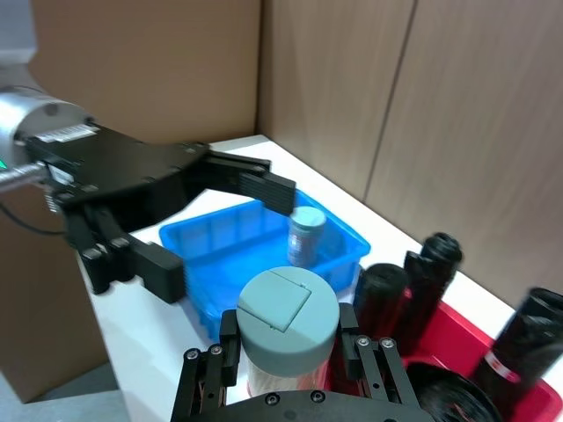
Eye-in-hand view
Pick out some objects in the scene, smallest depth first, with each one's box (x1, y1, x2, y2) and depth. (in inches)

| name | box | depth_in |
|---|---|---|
| small bottle with teal cap | [237, 266, 340, 397] | 5.1 |
| dark bottle with black cap | [472, 287, 563, 420] | 11.0 |
| dark bottle with black cap | [354, 264, 408, 339] | 11.1 |
| dark bottle with black cap | [392, 233, 463, 356] | 13.5 |
| red plastic basket | [406, 302, 563, 422] | 15.4 |
| small bottle with teal cap | [289, 207, 326, 268] | 18.8 |
| blue plastic basket | [159, 191, 370, 341] | 20.9 |

